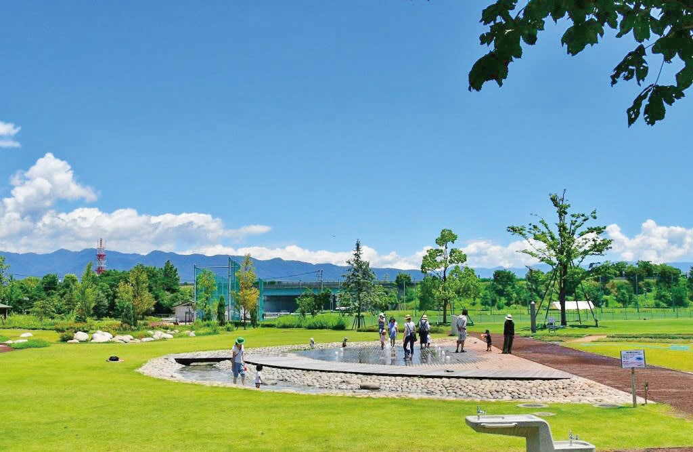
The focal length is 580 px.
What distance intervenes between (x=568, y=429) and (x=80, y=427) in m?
10.3

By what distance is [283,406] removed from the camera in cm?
1523

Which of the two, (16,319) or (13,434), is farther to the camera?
(16,319)

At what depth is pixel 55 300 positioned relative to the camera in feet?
235

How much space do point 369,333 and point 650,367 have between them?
94.1ft

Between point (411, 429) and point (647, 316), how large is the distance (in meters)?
73.1

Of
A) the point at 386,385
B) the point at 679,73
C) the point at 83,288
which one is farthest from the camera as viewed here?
the point at 83,288

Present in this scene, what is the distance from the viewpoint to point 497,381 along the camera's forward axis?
20453 mm

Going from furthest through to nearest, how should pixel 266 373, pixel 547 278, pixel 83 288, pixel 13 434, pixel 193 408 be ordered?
pixel 83 288 > pixel 547 278 > pixel 266 373 > pixel 193 408 > pixel 13 434

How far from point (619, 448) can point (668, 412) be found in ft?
14.5

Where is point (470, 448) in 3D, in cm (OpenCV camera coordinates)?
(226, 407, 1059)

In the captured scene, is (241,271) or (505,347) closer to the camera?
(505,347)

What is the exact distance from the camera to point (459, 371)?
73.9 ft

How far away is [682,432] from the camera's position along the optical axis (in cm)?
1182

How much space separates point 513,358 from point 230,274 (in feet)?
146

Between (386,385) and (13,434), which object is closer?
(13,434)

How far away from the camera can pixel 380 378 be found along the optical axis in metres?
22.1

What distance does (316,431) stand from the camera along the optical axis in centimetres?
1214

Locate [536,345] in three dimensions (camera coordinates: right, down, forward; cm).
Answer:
(1138, 718, 3475)

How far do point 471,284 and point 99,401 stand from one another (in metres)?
46.9

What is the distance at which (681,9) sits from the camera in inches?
152

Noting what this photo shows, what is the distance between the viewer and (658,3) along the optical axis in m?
3.80

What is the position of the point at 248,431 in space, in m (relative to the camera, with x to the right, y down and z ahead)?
(-2.06, 4.29, 12.14)
